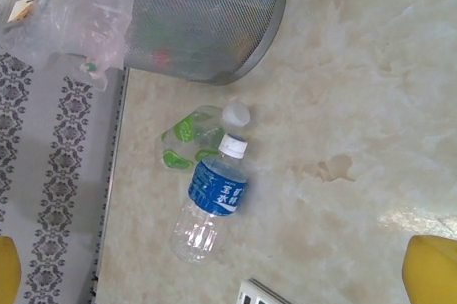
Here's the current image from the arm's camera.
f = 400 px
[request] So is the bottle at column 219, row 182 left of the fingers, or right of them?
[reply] Going by the photo, right.
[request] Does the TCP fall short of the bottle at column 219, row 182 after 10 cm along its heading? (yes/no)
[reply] Yes.
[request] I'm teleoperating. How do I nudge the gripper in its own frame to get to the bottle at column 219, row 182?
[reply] Move 1.2 cm to the right, 20.2 cm down and 30.2 cm forward.
